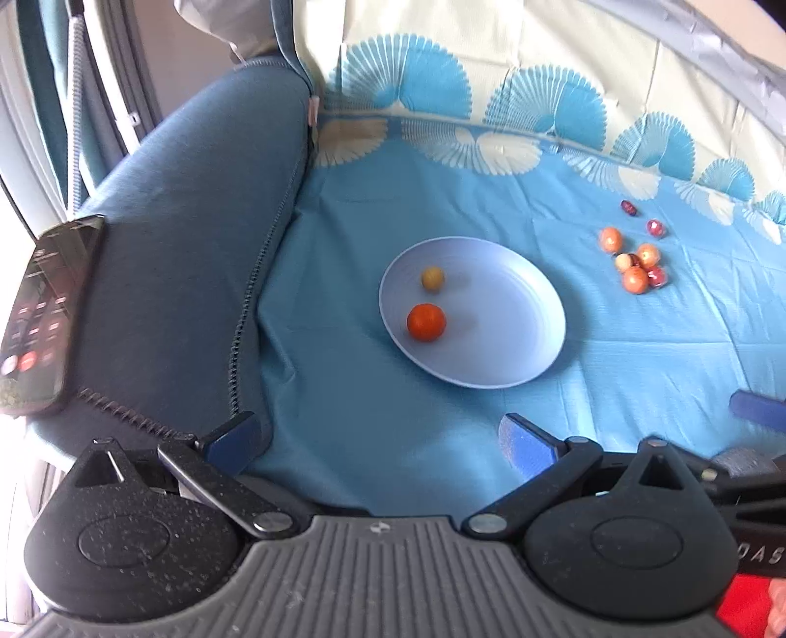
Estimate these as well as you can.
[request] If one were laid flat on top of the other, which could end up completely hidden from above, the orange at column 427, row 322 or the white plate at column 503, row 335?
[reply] the orange
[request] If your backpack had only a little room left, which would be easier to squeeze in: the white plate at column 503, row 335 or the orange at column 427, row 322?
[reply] the orange
